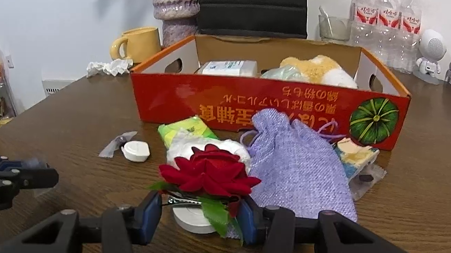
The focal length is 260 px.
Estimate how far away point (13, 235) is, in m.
0.183
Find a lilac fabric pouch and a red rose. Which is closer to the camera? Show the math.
Lilac fabric pouch: pixel (298, 169), depth ≈ 18.7 cm
Red rose: pixel (215, 172), depth ≈ 12.3 cm
Depths: 12.3 < 18.7
Closer: red rose
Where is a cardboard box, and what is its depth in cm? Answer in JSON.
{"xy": [370, 114], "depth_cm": 22.9}
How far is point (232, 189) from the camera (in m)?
0.119
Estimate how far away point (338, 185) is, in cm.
16.6
